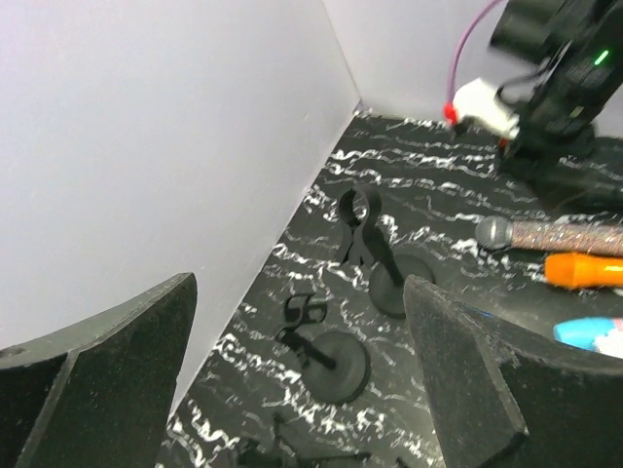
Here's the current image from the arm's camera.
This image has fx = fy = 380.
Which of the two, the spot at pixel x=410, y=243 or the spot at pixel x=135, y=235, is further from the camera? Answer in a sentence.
Of the spot at pixel x=410, y=243 and the spot at pixel x=135, y=235, the one sitting further away is the spot at pixel x=410, y=243.
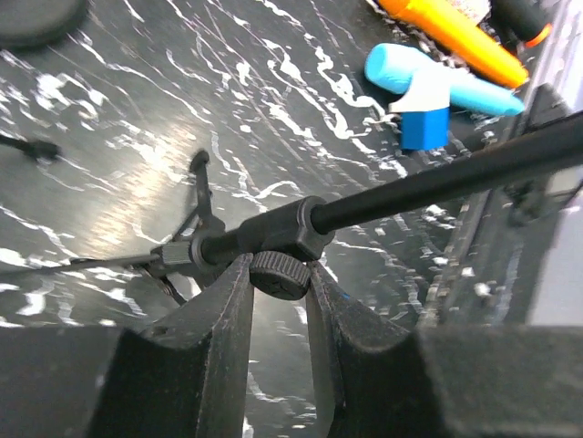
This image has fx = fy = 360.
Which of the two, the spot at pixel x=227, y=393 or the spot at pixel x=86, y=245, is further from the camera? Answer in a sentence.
Of the spot at pixel x=227, y=393 and the spot at pixel x=86, y=245, the one sitting further away is the spot at pixel x=86, y=245.
